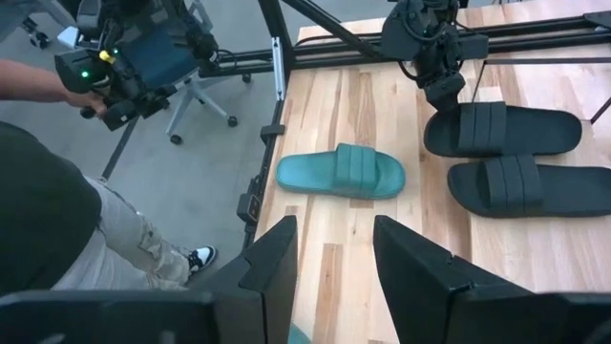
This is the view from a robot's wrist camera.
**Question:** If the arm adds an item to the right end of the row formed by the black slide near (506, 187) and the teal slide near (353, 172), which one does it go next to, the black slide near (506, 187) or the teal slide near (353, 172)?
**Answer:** The black slide.

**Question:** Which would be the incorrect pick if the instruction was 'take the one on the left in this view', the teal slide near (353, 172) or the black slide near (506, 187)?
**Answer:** The black slide.

